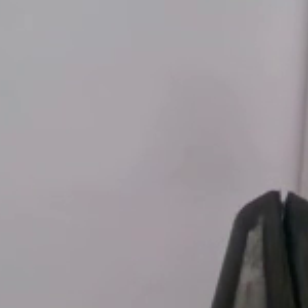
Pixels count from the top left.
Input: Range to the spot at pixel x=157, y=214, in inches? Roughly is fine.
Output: Approximately 34 in
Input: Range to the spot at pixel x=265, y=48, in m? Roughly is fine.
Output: Approximately 0.74 m
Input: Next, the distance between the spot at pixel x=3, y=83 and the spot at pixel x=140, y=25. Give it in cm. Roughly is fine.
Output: Approximately 16 cm
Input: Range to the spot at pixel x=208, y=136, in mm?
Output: Approximately 805 mm
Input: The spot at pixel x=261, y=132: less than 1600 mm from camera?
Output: Yes
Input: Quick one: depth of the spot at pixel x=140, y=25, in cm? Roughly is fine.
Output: Approximately 73 cm
